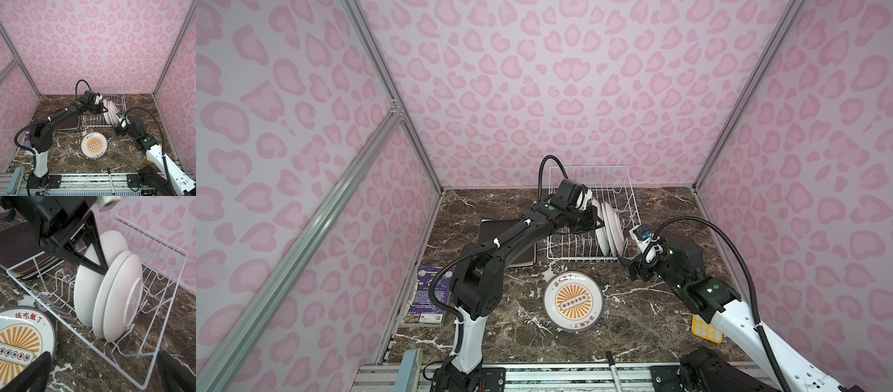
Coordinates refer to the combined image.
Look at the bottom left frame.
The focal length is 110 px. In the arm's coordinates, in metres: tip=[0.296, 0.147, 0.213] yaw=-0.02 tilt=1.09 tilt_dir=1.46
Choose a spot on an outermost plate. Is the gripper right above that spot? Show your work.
Outermost plate: at (85, 297)
Going straight down, the gripper lands at: (88, 369)
Gap right in the image ≈ -0.020 m
Gap up in the image ≈ 0.088 m
Image right, in the arm's axes = (cos(yaw), sin(yaw)) = (cos(-0.02), sin(-0.02)) = (1.000, -0.020)
Image up, in the arm's axes = (-sin(yaw), cos(yaw)) = (0.020, 1.000)
Move = gap right × image right + gap up × image up = -0.020 × (1.000, -0.020) + 0.088 × (0.020, 1.000) = (-0.018, 0.088) m
New position = tip + move = (0.296, 0.147) + (-0.018, 0.088) = (0.278, 0.235) m
Length of the move = √((-0.018)² + 0.088²) = 0.090 m
Lined up (within 0.02 m)? 0.090 ≥ 0.02, so no
